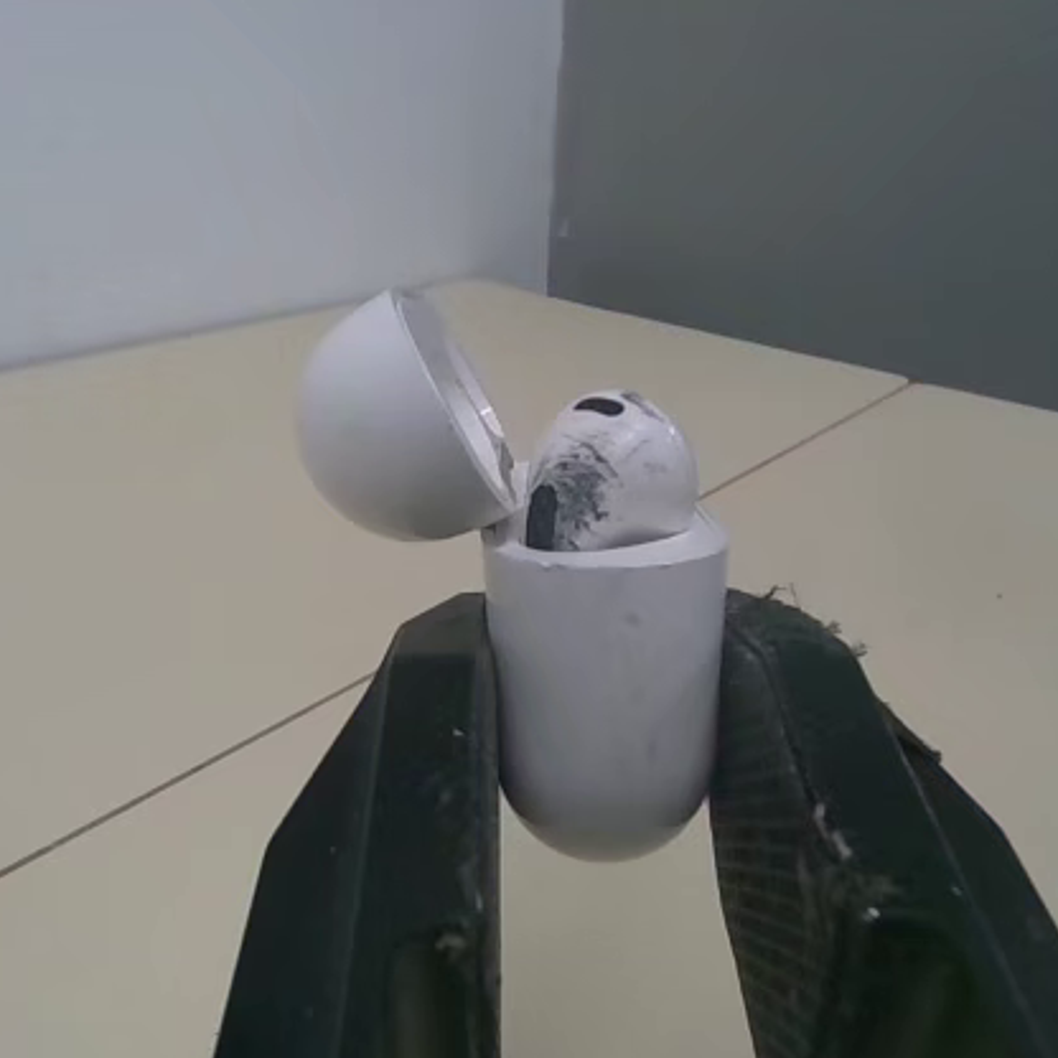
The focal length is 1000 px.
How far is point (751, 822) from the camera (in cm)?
7.3
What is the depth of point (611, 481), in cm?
7.5
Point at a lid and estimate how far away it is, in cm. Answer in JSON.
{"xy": [405, 453], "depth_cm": 7.6}
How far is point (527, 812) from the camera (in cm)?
8.3
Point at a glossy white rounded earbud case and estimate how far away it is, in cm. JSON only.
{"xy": [604, 578], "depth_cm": 7.3}
